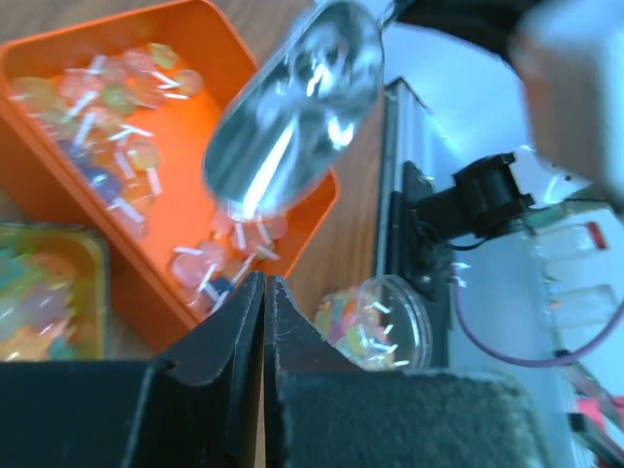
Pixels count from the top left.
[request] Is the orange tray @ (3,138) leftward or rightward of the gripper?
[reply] left
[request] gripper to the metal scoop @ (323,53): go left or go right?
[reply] right
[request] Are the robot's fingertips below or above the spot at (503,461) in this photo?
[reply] above
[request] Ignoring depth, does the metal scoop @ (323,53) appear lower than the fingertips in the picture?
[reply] no
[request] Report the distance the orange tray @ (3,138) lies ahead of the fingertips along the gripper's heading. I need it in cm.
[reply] 7.2 cm
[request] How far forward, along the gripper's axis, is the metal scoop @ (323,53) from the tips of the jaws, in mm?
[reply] 103 mm
